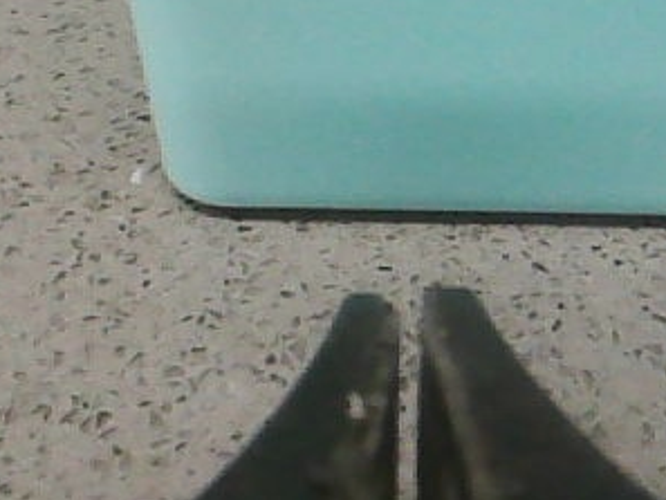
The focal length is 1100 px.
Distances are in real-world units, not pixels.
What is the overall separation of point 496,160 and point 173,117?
54 millimetres

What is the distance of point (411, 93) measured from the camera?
0.566ft

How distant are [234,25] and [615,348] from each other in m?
0.08

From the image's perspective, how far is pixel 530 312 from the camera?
0.603 feet

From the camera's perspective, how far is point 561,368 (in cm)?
17.6

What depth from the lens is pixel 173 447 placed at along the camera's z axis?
0.17 metres

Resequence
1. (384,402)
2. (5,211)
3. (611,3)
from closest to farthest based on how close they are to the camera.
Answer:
(384,402), (611,3), (5,211)

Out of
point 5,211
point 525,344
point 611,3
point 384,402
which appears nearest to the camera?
point 384,402

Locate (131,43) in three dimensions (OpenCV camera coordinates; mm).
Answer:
(-44, -45, 242)

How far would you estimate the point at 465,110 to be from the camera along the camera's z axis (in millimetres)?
175

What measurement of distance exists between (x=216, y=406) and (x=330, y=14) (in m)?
0.06

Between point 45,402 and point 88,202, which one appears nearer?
point 45,402

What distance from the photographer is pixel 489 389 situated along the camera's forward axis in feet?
0.30

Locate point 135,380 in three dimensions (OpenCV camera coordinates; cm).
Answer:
(-3.0, 1.9, 17.4)

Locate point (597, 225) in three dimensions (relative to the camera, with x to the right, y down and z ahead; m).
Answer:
(0.048, -0.004, 0.199)

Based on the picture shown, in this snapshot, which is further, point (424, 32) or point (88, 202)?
point (88, 202)

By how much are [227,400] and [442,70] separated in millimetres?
59

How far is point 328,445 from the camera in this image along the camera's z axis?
83 millimetres

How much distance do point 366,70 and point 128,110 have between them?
7.1cm

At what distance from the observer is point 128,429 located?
6.60 inches

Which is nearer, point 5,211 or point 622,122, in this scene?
point 622,122

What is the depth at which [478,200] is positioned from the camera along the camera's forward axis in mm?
191

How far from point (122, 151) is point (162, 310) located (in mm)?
43
